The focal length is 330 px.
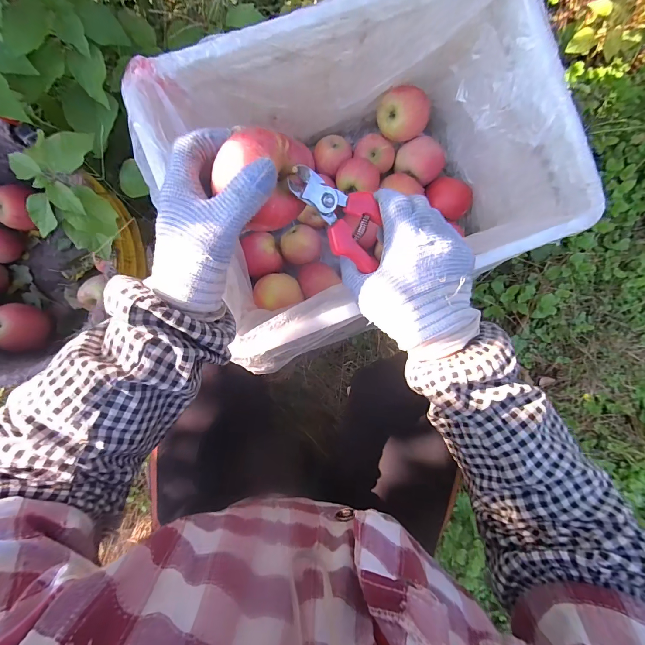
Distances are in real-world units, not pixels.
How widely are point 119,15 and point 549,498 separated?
723 mm

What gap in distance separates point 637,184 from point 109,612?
89.3 centimetres

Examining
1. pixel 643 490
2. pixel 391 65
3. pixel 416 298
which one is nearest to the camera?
pixel 416 298

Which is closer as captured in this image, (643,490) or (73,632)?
(73,632)

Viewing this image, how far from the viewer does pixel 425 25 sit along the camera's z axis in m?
0.423

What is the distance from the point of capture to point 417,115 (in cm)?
54.1

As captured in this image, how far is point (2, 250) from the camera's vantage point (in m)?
0.589

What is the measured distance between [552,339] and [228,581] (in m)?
0.696

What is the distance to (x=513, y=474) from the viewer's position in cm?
25.7

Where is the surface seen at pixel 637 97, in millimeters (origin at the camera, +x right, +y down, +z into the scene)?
(576, -411, 602)

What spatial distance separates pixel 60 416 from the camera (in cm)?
23.5

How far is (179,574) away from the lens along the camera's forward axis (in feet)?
0.591

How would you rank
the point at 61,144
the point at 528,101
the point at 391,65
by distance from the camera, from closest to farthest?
the point at 61,144 < the point at 528,101 < the point at 391,65

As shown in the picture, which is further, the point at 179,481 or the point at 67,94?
the point at 67,94

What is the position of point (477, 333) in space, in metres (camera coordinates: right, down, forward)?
(0.127, 0.009, 0.270)

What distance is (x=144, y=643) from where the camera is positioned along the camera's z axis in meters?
0.142

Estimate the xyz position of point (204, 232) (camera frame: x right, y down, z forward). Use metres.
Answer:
(-0.079, -0.060, 0.220)

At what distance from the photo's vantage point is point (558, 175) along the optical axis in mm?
422

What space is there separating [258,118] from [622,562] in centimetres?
62.7

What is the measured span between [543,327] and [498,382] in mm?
478

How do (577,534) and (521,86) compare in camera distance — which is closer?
(577,534)

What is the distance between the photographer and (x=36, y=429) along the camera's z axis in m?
0.232

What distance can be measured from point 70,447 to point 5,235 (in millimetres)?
573
